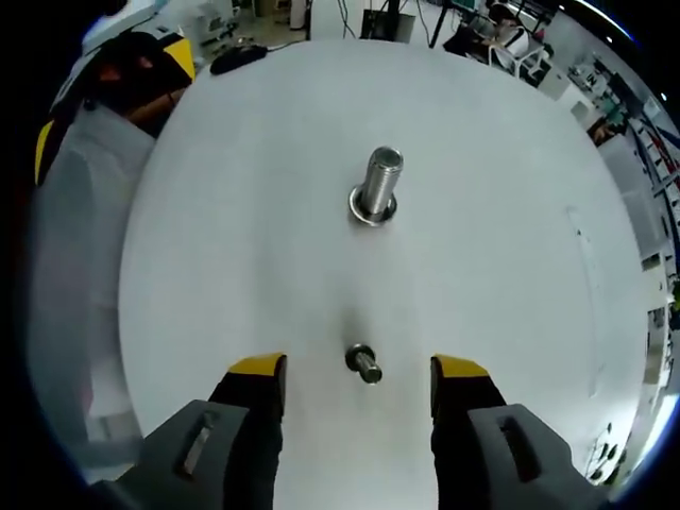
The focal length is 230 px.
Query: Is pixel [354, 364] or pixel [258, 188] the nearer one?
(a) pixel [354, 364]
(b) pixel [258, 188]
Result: (a) pixel [354, 364]
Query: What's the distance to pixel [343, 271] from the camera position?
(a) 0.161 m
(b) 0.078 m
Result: (a) 0.161 m
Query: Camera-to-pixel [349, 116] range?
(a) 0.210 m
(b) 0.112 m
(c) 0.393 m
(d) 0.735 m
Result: (a) 0.210 m
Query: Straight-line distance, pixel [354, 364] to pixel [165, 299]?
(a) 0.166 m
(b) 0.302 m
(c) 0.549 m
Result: (a) 0.166 m
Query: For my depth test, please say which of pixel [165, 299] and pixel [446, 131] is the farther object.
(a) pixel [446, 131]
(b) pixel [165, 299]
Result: (a) pixel [446, 131]
